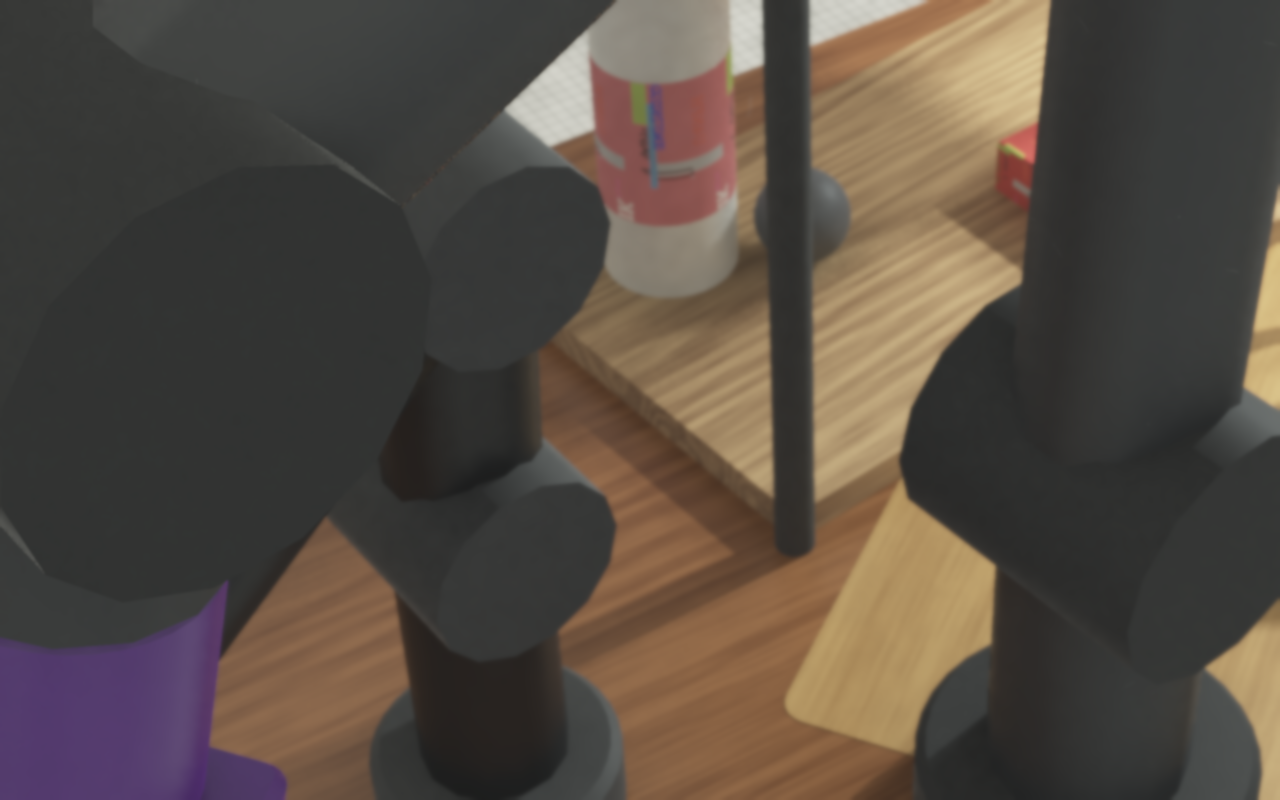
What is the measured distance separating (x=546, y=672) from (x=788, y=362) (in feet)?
0.532

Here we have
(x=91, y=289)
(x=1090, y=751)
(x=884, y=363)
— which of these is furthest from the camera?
(x=884, y=363)

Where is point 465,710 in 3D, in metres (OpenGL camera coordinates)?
(-0.060, -0.106, -0.931)

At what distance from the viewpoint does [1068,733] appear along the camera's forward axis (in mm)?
911

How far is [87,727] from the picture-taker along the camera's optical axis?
1.838 feet

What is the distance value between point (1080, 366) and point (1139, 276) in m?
0.041

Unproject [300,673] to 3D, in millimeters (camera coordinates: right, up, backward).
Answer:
(-132, -106, -1059)

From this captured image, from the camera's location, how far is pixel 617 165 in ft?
3.770

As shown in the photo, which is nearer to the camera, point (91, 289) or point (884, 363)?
point (91, 289)

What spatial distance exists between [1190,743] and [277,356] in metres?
0.529

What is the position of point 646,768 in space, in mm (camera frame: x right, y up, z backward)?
(2, -138, -1015)

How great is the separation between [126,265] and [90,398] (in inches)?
1.05

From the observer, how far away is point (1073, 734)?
91.1 cm

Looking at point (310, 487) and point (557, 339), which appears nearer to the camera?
point (310, 487)

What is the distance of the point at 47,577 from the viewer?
0.533m

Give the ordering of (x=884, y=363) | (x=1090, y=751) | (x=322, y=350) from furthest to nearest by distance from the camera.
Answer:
(x=884, y=363), (x=1090, y=751), (x=322, y=350)

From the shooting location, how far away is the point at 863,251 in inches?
47.47

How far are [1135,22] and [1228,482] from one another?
0.160 m

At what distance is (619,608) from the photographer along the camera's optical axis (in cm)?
107.6

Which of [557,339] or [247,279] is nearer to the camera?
[247,279]

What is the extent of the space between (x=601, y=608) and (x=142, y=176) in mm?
618

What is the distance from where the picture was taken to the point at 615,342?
3.836 ft

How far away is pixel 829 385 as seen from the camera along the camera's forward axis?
1142 millimetres
